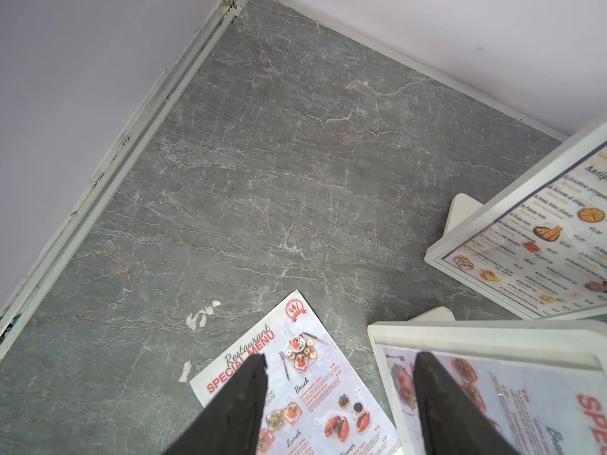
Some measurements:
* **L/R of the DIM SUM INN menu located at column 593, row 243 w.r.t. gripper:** right
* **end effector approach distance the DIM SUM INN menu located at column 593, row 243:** 4.8 inches
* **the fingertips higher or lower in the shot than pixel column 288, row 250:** lower
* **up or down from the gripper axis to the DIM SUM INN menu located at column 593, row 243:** down
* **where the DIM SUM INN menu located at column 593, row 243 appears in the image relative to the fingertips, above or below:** above
